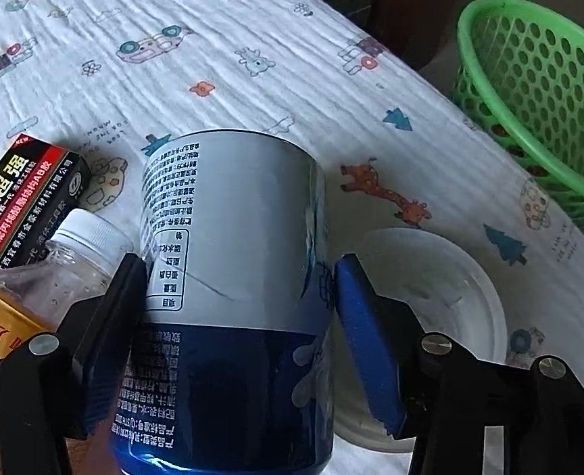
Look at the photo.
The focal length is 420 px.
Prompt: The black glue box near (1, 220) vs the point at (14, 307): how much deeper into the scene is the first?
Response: 5.3 cm

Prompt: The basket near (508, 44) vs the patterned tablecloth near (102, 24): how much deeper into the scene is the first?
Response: 16.0 cm

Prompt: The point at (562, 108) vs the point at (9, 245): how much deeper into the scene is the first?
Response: 28.5 cm

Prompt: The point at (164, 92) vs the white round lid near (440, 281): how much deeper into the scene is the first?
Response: 4.0 cm

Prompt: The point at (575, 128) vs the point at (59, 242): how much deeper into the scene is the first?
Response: 30.1 cm

